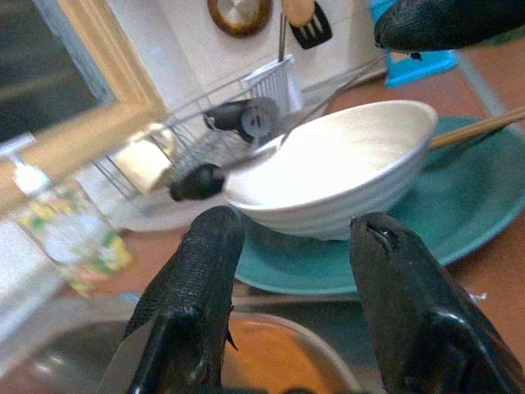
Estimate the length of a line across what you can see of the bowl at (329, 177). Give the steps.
True size ≈ 13.9 cm
Endpoints: (262, 224), (432, 108)
Size in pixels = sqrt((432 - 262)^2 + (224 - 108)^2) = 206 px
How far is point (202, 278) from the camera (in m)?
0.065
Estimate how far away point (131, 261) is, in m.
0.421
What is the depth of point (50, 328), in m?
0.347
